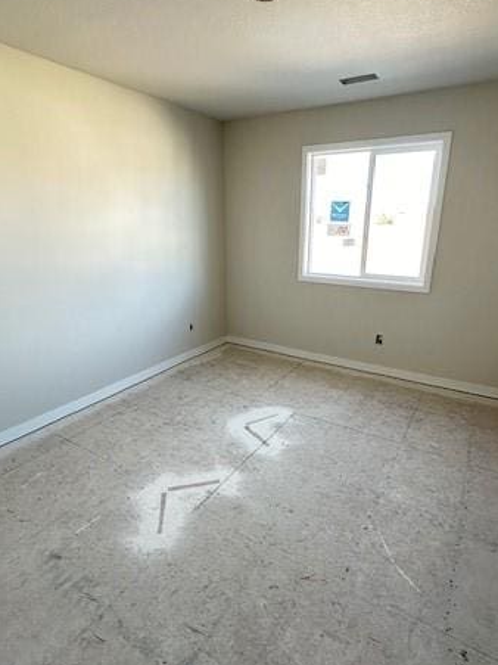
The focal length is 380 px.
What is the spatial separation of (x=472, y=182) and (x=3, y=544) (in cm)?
398

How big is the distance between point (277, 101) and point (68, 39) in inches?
72.3

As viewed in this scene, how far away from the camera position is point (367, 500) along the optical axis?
217cm

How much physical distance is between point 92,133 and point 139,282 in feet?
4.11

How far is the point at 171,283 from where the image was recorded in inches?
156

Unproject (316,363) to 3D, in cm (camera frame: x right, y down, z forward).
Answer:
(75, 34, 421)

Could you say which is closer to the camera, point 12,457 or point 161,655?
point 161,655

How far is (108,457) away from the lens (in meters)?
2.54

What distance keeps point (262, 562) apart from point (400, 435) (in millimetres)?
1490

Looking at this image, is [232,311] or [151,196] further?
[232,311]

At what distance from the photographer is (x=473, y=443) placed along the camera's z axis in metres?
2.69

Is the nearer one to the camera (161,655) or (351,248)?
(161,655)

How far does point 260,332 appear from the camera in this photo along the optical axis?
182 inches

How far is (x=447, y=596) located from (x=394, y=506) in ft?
1.74

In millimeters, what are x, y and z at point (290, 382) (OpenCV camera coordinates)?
(414, 489, 3715)

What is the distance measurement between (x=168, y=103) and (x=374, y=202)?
216 cm

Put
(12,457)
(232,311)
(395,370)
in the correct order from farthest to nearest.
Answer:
(232,311) > (395,370) > (12,457)

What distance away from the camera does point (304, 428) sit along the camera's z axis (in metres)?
2.91

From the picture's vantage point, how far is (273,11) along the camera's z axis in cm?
194

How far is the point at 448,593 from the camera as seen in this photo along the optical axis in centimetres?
163

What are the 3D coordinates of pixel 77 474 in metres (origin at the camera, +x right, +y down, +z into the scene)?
(-1.06, 0.88, 2.38)

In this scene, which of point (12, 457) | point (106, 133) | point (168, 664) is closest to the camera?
point (168, 664)

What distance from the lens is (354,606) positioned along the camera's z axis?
158 cm
